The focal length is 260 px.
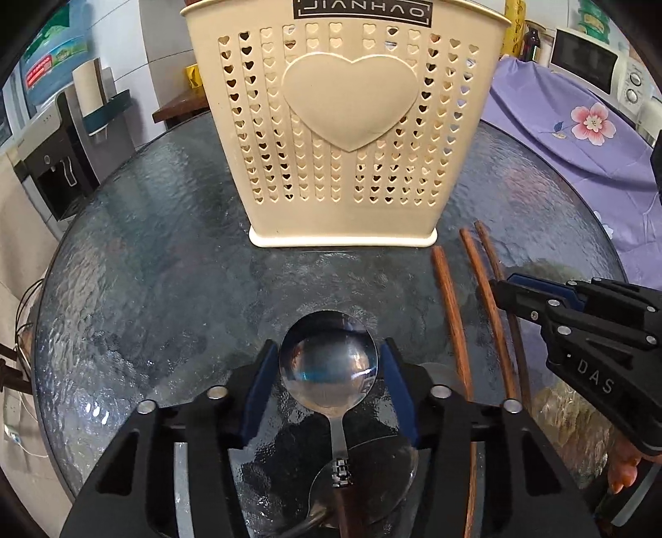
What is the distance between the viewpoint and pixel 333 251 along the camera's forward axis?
0.555 feet

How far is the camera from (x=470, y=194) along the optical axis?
21.3 centimetres

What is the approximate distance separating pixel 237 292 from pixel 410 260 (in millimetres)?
114

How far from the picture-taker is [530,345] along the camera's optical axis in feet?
0.408

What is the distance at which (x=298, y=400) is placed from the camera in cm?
10.6

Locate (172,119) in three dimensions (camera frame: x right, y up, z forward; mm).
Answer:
(-529, 531, 601)

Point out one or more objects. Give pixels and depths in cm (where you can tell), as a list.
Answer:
- water dispenser (57,165)
- round glass table (165,257)
- steel spoon (328,366): 10.8 cm
- cream perforated utensil holder (343,128): 10.1 cm

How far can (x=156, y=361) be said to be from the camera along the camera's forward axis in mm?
123

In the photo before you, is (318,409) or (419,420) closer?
(419,420)

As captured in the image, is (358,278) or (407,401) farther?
(358,278)

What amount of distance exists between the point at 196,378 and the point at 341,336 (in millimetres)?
85

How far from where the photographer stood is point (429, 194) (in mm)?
133

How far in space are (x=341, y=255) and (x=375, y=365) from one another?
0.263ft

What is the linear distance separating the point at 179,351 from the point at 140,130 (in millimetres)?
938

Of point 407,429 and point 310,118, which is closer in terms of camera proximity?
point 407,429

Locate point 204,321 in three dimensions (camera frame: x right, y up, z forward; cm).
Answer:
(-7.7, -2.6, 14.0)

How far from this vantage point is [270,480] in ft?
0.296

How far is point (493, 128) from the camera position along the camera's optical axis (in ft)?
1.189
